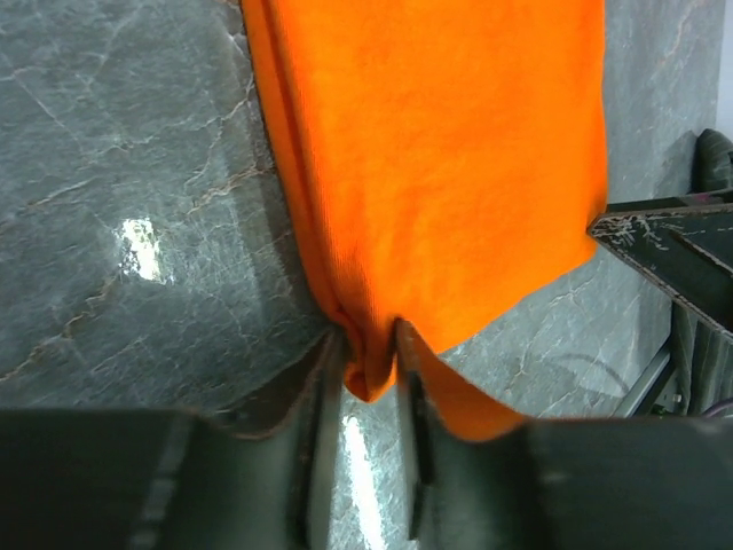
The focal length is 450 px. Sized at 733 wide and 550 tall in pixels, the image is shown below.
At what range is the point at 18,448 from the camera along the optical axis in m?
0.03

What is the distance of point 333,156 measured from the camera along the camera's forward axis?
12.9 centimetres

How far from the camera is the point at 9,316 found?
9.2cm

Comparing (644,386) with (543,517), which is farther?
(644,386)

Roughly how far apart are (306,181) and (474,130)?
0.253 feet

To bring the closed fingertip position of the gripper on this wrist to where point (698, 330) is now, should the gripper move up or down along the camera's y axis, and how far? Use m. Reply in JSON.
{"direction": "down", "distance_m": 0.040}

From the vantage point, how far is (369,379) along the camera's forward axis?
14.5 centimetres

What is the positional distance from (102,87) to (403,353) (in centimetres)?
9.3

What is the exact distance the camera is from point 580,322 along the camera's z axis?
0.994ft

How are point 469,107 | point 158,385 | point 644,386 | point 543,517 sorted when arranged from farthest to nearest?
point 644,386 → point 469,107 → point 158,385 → point 543,517

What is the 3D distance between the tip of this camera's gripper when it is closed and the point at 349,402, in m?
0.03

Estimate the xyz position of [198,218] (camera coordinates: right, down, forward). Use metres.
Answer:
(-0.045, -0.015, 0.117)

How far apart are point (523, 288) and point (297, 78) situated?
0.460ft

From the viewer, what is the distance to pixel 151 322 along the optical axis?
0.366 ft

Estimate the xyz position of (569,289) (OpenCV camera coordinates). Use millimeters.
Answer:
(126, 8, 286)

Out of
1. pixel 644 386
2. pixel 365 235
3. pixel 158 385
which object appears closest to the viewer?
pixel 158 385

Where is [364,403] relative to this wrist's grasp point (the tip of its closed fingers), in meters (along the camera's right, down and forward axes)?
(-0.001, 0.029, 0.018)

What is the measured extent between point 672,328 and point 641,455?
1.809 feet

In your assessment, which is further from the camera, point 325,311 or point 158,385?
point 325,311

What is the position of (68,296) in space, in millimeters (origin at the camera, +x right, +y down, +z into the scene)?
(-68, 4, 98)

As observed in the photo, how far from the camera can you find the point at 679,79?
40.0 cm

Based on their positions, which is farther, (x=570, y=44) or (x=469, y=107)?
(x=570, y=44)

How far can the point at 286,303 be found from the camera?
5.46 inches

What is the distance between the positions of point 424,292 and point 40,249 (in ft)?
0.36

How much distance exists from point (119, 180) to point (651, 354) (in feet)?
1.60

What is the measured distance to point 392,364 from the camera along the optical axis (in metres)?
0.15

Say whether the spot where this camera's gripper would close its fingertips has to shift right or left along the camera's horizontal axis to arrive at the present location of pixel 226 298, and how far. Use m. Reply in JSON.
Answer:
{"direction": "left", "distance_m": 0.039}
